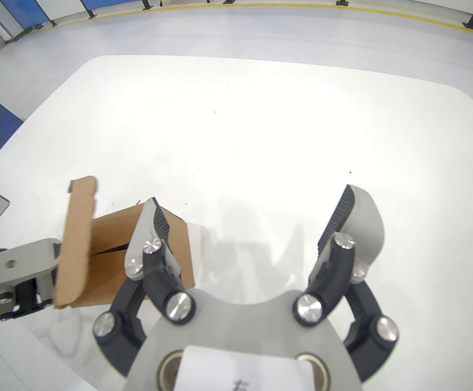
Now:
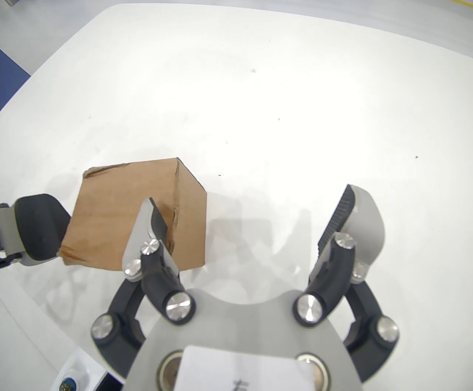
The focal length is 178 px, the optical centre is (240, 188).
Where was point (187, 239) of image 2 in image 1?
hidden
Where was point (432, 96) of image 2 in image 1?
[363, 118]
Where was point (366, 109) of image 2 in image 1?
[305, 137]
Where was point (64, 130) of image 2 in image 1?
[53, 173]
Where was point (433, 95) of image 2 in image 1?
[364, 117]
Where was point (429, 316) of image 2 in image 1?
hidden
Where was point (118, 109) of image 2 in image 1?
[101, 153]
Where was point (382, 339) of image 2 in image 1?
on the gripper
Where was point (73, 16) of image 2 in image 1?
[61, 59]
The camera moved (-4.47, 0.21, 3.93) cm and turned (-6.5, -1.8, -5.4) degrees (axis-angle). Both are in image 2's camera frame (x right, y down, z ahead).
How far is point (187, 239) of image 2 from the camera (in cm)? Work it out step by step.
Same point in image 1: hidden, so can't triangulate
Depth ~ 14.6 cm
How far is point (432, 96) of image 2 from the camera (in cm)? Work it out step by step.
Same point in image 1: (363, 118)
Lens distortion: too large to triangulate
Depth ~ 23.4 cm
